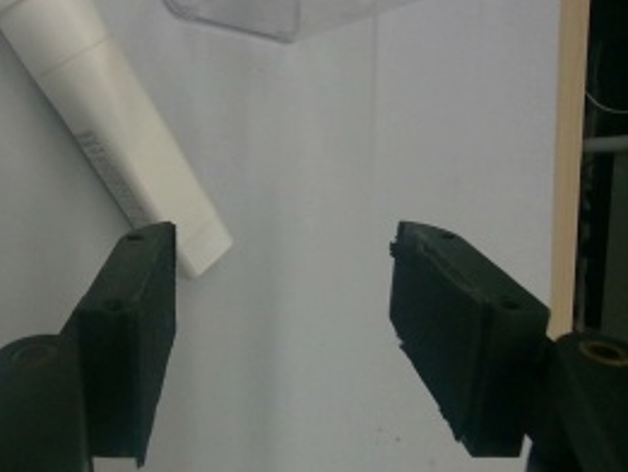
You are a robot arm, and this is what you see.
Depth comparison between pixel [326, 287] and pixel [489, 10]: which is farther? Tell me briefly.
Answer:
As for pixel [326, 287] and pixel [489, 10], the farther away is pixel [489, 10].
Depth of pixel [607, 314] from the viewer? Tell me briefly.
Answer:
The estimated depth of pixel [607, 314] from the camera is 66.9 inches.
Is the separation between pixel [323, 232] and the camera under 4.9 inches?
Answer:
no
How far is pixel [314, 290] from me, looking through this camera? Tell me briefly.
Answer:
From the viewpoint of this photo, pixel [314, 290] is 8.5 inches away.
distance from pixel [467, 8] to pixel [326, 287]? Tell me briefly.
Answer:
As the crow flies, pixel [467, 8] to pixel [326, 287] is 6.7 inches.
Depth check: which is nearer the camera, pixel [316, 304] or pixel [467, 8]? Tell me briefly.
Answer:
Of pixel [316, 304] and pixel [467, 8], nearest the camera position is pixel [316, 304].
